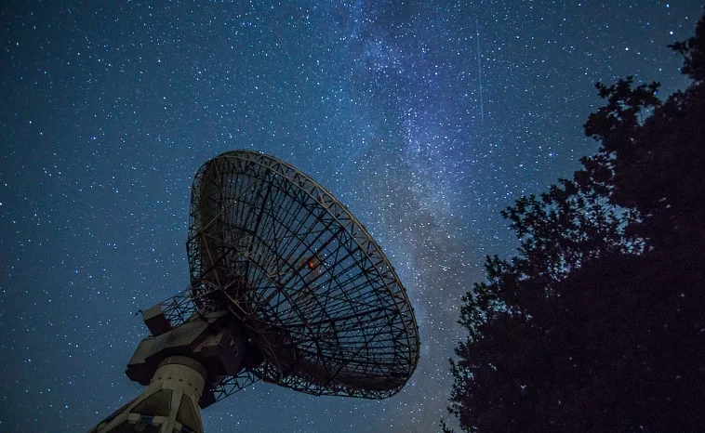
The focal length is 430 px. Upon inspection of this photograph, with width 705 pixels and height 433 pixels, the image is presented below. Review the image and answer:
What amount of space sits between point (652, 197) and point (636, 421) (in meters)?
5.71

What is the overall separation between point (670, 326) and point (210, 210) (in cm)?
1371

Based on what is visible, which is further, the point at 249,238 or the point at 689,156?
the point at 249,238

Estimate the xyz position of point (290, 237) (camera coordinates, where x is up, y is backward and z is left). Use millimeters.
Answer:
(-643, -13242, 1901)

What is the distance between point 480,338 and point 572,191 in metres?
6.44

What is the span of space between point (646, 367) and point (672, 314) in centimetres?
141

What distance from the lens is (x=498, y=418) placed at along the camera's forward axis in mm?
12969

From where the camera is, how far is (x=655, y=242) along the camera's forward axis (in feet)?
36.7

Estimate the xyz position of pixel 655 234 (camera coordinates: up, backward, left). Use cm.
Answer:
(-47, -1118, -786)

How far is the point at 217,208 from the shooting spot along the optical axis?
1495 cm

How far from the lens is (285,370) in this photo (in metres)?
13.8

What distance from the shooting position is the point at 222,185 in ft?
47.9

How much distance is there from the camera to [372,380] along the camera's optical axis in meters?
14.4

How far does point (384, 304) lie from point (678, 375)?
7.33 m

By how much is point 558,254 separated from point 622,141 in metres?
4.14

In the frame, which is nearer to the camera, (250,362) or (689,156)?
(689,156)

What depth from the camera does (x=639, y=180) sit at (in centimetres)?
1163

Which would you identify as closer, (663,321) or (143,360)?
(663,321)

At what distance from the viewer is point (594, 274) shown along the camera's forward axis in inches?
469

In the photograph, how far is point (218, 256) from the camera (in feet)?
48.8

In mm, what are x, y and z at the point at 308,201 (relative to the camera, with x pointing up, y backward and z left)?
(436, -12227, 1254)
